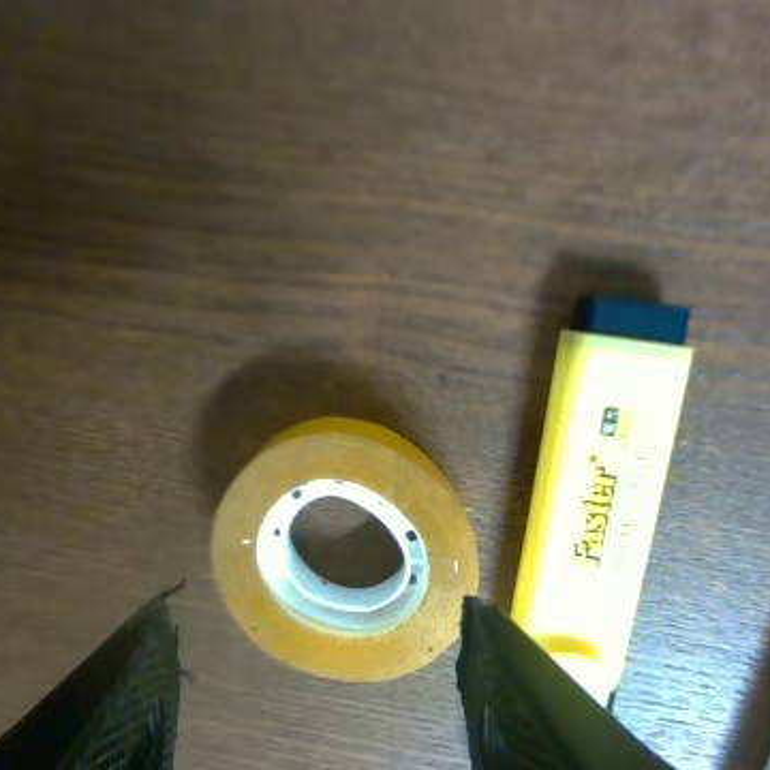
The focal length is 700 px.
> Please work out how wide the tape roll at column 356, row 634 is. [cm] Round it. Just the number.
6
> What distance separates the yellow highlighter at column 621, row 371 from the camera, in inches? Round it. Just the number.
5
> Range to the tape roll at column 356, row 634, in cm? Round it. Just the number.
15
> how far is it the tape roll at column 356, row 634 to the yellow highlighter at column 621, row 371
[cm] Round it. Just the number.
8
